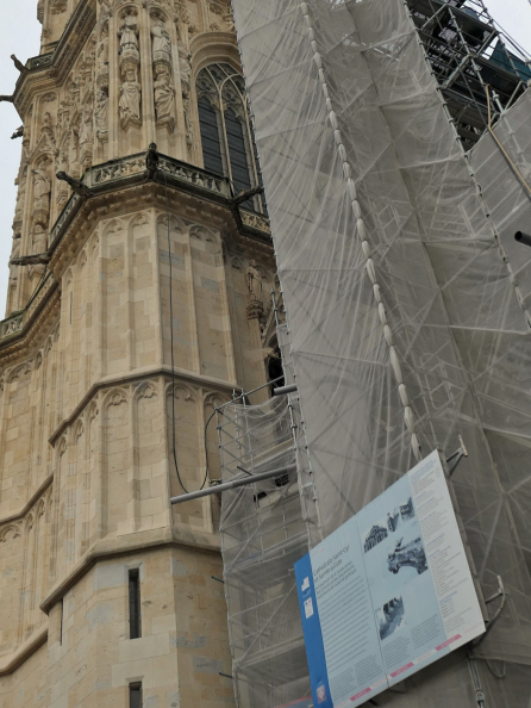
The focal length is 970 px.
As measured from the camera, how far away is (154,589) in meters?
13.3

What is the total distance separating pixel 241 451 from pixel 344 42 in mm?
6609

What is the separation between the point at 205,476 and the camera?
1474 cm

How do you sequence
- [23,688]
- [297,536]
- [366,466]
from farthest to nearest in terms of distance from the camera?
[23,688]
[297,536]
[366,466]

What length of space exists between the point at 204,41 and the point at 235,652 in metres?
16.2

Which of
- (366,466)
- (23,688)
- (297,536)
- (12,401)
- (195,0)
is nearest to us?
(366,466)

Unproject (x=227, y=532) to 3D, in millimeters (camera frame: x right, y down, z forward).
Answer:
(-535, 2524, 13828)

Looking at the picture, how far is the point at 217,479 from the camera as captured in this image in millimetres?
14938

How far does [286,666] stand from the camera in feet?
40.7

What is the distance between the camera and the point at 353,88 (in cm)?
1425

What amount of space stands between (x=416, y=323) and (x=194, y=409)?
5328 millimetres

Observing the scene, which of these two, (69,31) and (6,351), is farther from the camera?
(69,31)

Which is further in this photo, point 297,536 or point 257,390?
point 257,390

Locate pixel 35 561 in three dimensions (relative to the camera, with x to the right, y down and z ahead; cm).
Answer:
(-407, 366, 1714)

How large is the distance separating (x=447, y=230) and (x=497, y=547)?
4640 mm

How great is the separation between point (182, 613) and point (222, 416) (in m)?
3.48

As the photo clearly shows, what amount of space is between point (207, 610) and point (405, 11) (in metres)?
9.35

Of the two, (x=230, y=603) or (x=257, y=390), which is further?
(x=257, y=390)

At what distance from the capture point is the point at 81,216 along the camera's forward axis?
18173 millimetres

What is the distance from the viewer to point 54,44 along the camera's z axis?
2824 cm

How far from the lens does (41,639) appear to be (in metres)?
15.3

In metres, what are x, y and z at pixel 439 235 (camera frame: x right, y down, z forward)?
(2.24, -1.52, 12.44)

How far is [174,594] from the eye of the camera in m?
13.2
